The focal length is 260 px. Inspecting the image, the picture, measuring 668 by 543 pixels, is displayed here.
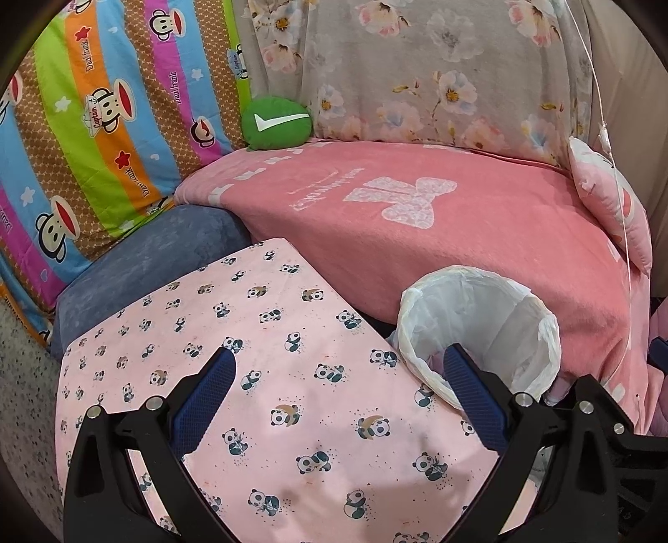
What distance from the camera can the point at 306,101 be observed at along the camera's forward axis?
106.9 centimetres

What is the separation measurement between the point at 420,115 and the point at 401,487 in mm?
1087

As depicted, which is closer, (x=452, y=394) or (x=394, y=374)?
(x=452, y=394)

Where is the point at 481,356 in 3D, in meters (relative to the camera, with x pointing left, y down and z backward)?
(-0.290, 0.171, -0.452)

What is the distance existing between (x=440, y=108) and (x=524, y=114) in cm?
32.5

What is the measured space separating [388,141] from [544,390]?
1.074 meters

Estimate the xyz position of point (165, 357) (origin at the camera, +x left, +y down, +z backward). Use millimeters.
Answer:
(280, 134, -326)

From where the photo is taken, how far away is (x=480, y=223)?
44.8 centimetres

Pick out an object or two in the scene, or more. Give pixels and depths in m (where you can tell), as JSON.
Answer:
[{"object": "blue seat", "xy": [158, 255], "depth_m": 0.611}, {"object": "pink panda-print tablecloth", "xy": [271, 334], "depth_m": 0.354}, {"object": "bin", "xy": [479, 329], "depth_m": 0.433}, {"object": "striped monkey-print quilt", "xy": [92, 125]}, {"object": "floral quilt", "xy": [418, 70], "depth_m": 0.698}, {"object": "green cushion", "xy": [276, 123], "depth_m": 1.055}]

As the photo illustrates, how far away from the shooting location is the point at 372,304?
567 millimetres

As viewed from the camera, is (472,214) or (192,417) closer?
(192,417)

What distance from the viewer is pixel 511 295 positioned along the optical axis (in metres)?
0.350

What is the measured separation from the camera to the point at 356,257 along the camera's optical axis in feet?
1.725

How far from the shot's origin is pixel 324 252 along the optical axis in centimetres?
57.3

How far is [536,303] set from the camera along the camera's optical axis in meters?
0.315

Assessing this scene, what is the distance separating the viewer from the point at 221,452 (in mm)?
220

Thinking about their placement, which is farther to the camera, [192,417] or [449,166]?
[449,166]

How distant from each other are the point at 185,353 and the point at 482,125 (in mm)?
1086
